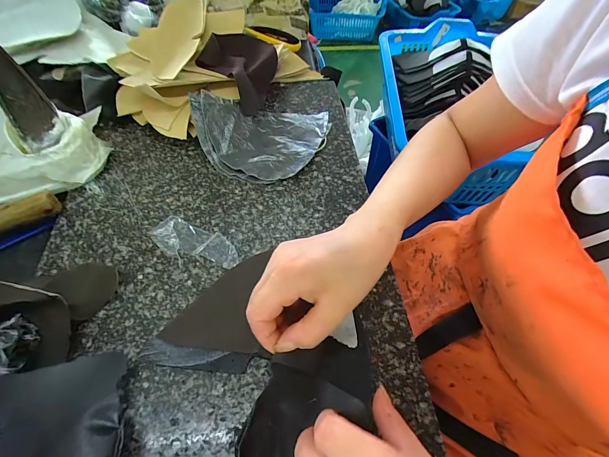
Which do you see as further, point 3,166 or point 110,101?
point 110,101

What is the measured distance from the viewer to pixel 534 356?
0.718ft

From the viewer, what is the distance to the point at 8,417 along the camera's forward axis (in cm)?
19.2

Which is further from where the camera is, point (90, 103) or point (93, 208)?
point (90, 103)

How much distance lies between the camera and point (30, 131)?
33.0 cm

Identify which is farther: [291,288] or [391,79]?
[391,79]

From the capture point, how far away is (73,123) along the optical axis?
345 mm

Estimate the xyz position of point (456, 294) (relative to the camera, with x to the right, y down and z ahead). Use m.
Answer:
(0.172, 0.075, 0.349)

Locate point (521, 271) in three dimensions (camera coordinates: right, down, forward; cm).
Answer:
(15.1, 3.0, 21.4)

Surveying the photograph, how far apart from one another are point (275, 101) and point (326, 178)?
0.538ft

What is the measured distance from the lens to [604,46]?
18.7cm

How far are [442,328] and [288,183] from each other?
0.778 ft

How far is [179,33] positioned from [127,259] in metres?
0.31

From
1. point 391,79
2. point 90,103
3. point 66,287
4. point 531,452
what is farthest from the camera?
point 391,79

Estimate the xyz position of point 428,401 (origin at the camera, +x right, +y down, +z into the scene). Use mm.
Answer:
(99, 139, 247)

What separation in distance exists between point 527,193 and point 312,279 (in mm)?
157

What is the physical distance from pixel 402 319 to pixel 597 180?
0.17 metres

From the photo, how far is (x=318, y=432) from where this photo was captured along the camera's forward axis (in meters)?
0.18

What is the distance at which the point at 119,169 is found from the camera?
374mm

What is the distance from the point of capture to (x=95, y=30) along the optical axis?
0.47 metres

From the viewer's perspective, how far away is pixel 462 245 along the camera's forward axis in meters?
0.36

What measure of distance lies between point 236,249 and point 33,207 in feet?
0.70

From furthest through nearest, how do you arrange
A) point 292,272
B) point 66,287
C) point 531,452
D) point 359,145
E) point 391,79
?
point 359,145 → point 391,79 → point 531,452 → point 66,287 → point 292,272
